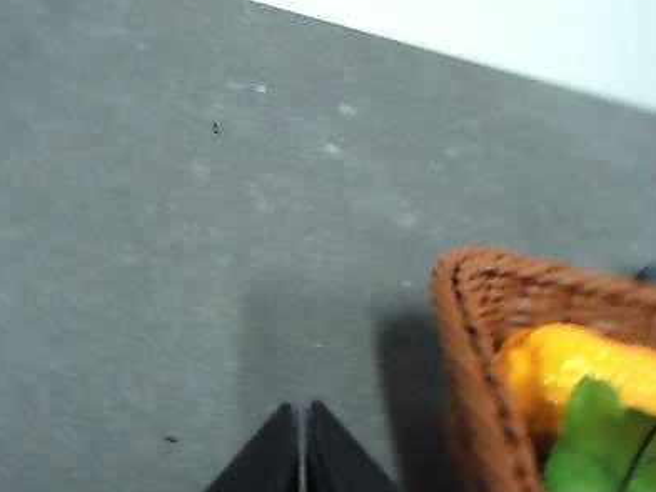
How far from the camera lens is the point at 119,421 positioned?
0.270m

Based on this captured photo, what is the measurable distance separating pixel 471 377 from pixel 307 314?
12.4cm

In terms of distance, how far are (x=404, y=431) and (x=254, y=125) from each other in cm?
25.9

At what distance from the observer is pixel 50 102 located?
0.444 m

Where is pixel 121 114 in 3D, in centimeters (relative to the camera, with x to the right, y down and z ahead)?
(-12.6, -8.0, 45.9)

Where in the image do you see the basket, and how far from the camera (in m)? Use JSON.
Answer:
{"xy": [491, 406], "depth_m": 0.232}

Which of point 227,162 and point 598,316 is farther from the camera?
point 227,162

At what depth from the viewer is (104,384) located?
0.282 metres

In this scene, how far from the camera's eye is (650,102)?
2.714 ft

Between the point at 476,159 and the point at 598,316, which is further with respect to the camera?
the point at 476,159

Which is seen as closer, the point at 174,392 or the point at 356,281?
the point at 174,392

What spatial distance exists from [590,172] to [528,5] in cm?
22.3

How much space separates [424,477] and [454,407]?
3.8cm

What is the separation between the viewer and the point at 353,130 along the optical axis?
54.6cm

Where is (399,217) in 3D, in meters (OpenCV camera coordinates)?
(0.043, -0.017, 0.458)

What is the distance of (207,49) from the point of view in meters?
0.592

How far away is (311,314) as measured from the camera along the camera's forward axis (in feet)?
1.163

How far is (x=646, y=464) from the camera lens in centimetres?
24.0
